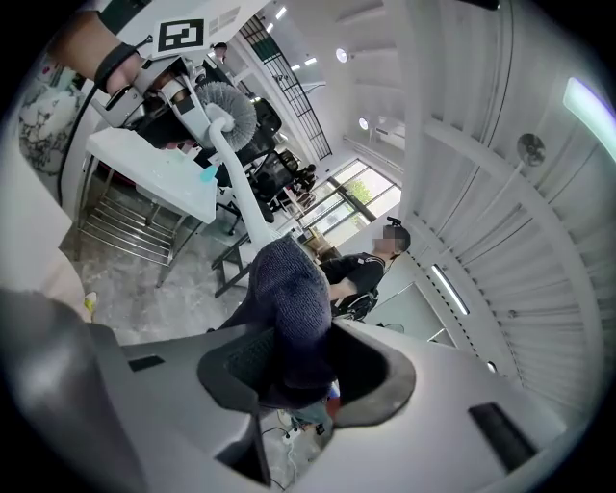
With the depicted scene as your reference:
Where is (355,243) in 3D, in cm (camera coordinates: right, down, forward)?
(152.3, -14.0, 465.4)

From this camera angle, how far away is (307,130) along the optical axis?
491.4 cm

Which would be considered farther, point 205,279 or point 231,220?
point 231,220

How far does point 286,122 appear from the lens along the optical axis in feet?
14.302

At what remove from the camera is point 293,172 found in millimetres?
1904

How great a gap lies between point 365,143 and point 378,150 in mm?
791

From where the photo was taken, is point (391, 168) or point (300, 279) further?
point (391, 168)

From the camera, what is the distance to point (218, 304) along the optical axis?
123.0 cm

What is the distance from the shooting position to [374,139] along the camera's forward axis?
4885 millimetres

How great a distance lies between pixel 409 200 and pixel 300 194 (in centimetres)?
223.8

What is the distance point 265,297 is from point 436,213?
2.818 metres

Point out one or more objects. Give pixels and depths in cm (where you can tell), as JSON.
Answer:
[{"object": "handle", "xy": [237, 177]}, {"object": "bristles", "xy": [231, 108]}, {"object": "cloth", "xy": [295, 302], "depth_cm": 8.3}]

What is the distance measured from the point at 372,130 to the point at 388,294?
19.751 ft

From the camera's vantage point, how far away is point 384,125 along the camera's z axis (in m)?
3.844

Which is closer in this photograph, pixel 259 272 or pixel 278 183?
pixel 259 272

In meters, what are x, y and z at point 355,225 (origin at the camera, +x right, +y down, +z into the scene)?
(1.717, -0.799, 5.220)

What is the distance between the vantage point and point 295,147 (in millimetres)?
5330

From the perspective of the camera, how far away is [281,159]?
1.726 meters
